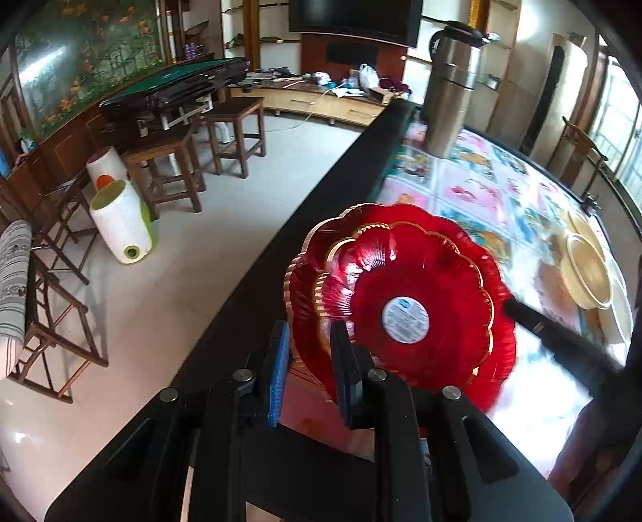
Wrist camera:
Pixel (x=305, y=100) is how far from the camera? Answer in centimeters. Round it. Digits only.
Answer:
198
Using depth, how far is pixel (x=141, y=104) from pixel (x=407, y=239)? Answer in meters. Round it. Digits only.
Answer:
1.51
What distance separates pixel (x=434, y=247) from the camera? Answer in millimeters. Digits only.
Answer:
221
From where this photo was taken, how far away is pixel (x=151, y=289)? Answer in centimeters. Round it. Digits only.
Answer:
103
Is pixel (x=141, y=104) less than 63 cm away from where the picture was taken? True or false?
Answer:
false
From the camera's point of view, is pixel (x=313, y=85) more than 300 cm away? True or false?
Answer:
false
